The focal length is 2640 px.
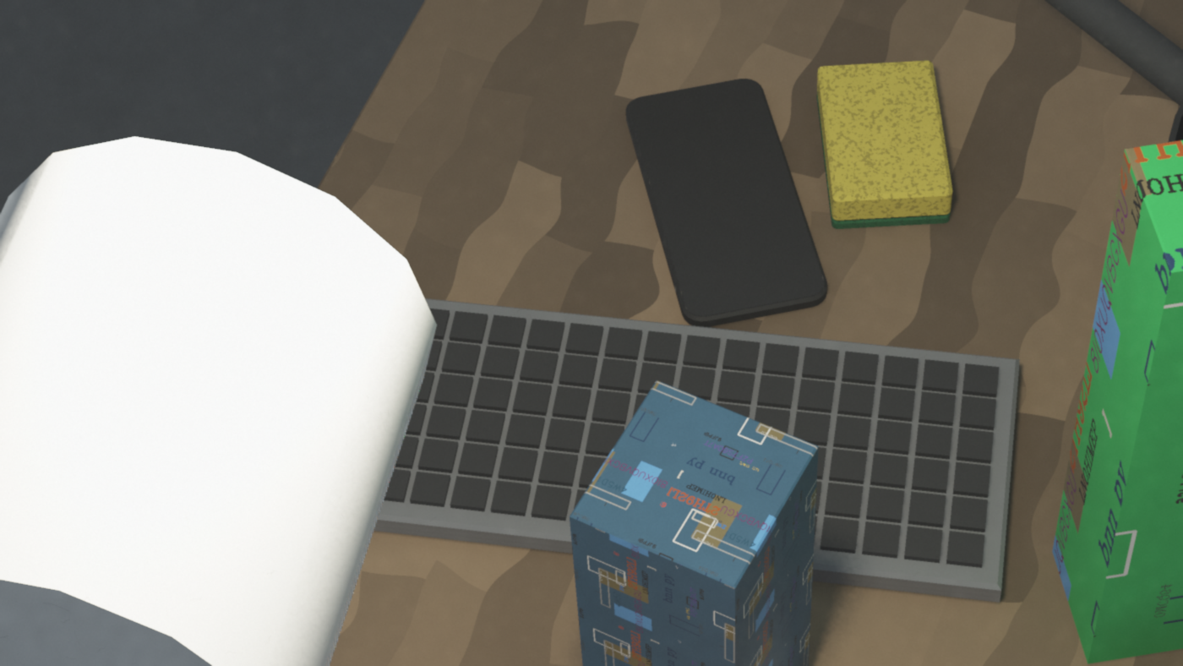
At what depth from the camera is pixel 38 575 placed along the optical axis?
0.46 meters

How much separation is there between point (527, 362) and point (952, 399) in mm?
202

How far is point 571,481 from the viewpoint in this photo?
1220mm

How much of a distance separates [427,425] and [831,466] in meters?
0.19

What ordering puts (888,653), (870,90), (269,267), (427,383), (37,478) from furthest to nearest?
(870,90)
(427,383)
(888,653)
(269,267)
(37,478)

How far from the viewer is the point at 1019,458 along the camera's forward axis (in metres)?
1.24

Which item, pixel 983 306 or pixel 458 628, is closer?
pixel 458 628

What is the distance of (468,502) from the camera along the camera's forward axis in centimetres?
121.5

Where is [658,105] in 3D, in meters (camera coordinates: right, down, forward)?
(0.035, -0.118, 1.370)

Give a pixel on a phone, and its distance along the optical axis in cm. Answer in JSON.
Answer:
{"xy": [725, 204], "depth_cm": 132.8}

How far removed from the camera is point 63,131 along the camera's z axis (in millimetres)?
2228

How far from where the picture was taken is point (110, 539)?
0.47 metres

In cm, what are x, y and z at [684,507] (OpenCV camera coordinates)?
(3.6, 6.7, 100.9)

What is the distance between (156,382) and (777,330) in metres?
0.82

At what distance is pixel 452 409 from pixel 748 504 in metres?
0.27

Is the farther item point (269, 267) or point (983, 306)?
point (983, 306)

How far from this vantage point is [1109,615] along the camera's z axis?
3.731ft

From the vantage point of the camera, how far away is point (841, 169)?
1317 millimetres
